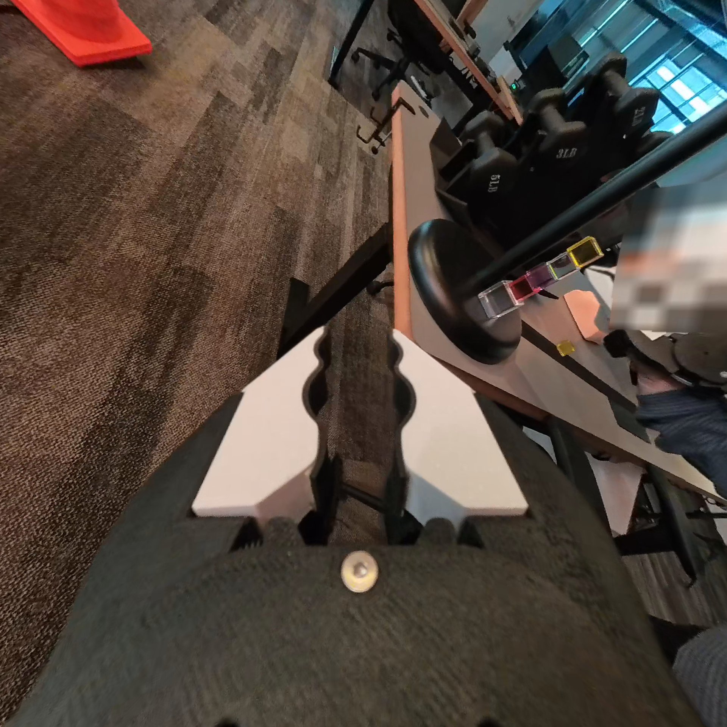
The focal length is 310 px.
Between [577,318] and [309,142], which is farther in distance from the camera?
[309,142]

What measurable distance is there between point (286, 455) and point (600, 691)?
63 millimetres

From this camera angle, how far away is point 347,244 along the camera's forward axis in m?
1.517

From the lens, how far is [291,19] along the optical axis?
2.126 meters

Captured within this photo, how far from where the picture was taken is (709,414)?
282 mm

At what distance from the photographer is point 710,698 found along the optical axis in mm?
222

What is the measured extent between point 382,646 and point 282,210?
1.504m

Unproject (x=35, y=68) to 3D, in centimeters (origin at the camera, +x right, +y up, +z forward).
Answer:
(-98.2, 88.4, 91.3)

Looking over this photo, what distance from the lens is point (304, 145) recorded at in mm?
1621

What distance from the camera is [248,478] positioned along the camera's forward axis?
0.069m

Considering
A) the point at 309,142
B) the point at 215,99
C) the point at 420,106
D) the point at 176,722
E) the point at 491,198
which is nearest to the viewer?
the point at 176,722

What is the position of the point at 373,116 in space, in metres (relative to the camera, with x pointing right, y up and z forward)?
(0.077, 1.893, 2.341)

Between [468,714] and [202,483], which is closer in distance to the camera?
[468,714]

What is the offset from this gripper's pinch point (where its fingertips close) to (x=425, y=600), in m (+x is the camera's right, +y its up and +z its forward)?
(0.009, -0.052, -0.105)

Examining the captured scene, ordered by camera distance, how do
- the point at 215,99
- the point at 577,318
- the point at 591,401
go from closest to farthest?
the point at 591,401, the point at 577,318, the point at 215,99

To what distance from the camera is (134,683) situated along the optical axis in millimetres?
39

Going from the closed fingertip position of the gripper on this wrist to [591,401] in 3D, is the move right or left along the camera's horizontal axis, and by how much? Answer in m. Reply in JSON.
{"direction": "right", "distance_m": 0.507}

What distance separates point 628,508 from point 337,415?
1.159 meters

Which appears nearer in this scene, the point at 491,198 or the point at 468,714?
the point at 468,714

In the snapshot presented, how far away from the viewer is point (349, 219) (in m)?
1.610

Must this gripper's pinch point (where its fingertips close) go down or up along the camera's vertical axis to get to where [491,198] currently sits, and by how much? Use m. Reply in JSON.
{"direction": "up", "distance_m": 0.275}

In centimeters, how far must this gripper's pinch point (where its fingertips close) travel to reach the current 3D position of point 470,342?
29.5

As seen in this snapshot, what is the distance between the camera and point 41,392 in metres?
0.655

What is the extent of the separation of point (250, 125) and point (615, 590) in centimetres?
187.3

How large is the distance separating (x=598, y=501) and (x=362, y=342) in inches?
38.08

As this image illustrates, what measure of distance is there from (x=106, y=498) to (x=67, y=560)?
11.4 centimetres

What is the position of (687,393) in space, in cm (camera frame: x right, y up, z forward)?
(30.6, -2.9, 28.8)
